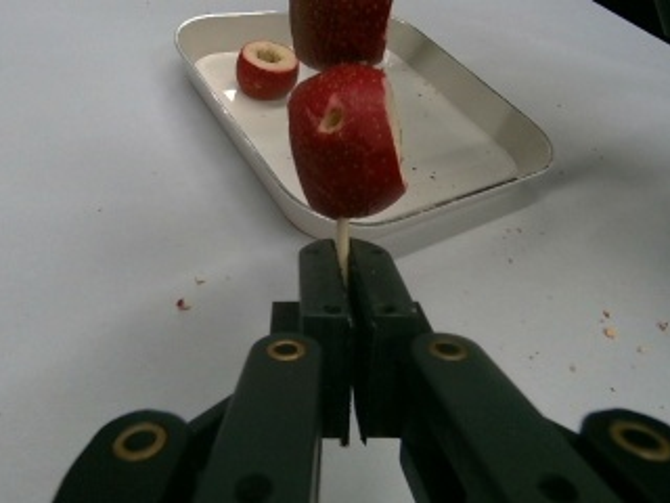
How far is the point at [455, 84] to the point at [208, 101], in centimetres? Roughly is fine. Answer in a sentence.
Between the point at [455, 84] and the point at [208, 101], the distance is 14 cm.
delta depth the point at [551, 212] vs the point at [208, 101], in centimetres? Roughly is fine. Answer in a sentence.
Compared with the point at [208, 101], the point at [551, 212] is farther from the lens by 3 cm.
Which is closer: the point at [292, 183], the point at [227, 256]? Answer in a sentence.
Depth-wise, of the point at [292, 183] and the point at [227, 256], the nearer is the point at [227, 256].
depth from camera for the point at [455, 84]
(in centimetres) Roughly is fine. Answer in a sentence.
From the lens, the point at [455, 84] is about 26 cm away.
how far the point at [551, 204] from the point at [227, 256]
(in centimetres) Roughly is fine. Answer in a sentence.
A straight line from the point at [551, 204] to the point at [227, 256] would be 16 cm long.
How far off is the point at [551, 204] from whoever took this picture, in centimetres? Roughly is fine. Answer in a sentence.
The distance between the lens and the point at [551, 204] is 23 cm.
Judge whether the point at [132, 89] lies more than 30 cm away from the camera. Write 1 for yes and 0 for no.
0
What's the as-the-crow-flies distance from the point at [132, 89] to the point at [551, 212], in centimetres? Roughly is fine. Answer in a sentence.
The 3D distance between the point at [132, 89] and the point at [551, 212] comes to 20 cm.
